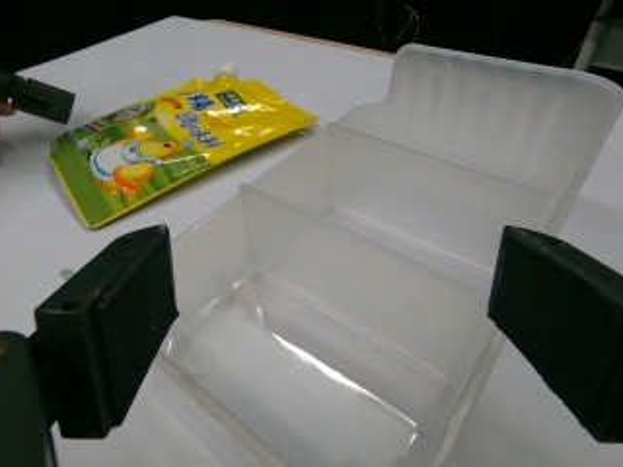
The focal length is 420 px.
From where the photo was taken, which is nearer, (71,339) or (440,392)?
(71,339)

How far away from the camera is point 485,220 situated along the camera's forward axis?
8.83 inches

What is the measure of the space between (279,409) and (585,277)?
0.15 meters

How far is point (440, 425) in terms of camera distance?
0.18 meters

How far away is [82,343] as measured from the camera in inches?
2.43

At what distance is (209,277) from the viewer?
22.1 cm

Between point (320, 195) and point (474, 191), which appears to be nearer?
point (474, 191)

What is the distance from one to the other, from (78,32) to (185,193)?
84.1 centimetres

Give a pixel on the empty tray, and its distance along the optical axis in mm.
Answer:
[507, 107], 246 mm

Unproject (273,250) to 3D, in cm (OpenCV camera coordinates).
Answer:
(-2.0, 0.9, 22.4)

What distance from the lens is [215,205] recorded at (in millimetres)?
300

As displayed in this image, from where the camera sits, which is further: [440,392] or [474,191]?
[474,191]

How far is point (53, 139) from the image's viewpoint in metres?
0.35

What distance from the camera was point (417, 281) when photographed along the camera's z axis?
6.81 inches

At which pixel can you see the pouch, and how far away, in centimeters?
(176, 125), 34.9 centimeters

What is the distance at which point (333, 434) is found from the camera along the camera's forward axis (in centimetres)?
18.2

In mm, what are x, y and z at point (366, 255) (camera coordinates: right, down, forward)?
(24, 10, 182)

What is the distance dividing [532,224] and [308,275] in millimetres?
112

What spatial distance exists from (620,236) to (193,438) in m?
0.27
